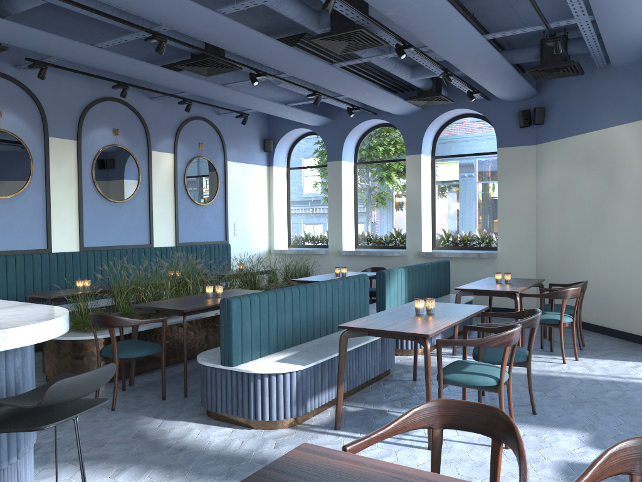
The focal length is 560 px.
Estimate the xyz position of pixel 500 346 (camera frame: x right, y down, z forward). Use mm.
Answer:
(1158, 677, 3585)

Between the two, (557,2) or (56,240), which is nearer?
(557,2)

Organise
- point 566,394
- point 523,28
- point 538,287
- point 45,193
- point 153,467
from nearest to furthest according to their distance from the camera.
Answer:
1. point 153,467
2. point 566,394
3. point 523,28
4. point 45,193
5. point 538,287

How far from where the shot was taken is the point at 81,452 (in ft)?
6.89

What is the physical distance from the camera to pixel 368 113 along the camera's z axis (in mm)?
10168

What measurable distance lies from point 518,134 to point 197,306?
6107 millimetres

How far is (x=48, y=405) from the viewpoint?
1.96m

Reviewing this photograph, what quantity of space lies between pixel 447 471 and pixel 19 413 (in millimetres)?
2361

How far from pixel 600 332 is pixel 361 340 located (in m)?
4.11

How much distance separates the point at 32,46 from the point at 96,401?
4.98 m

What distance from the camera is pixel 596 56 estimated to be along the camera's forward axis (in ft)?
22.2

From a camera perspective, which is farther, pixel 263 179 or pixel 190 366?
pixel 263 179

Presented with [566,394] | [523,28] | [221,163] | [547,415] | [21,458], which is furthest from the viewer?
[221,163]

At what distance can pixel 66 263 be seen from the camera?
749 centimetres

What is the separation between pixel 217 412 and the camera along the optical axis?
4170 mm

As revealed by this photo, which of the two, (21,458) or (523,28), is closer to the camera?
(21,458)

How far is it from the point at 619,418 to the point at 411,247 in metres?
5.79

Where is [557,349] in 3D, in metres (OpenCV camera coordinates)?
(2.75, 1.26, 6.47)

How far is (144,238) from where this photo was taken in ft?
28.5

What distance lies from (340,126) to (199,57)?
4.24 metres

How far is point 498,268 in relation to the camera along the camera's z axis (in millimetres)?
9023

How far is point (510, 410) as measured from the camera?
384cm

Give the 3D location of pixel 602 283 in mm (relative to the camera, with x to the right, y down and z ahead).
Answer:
(3701, 565, 7317)
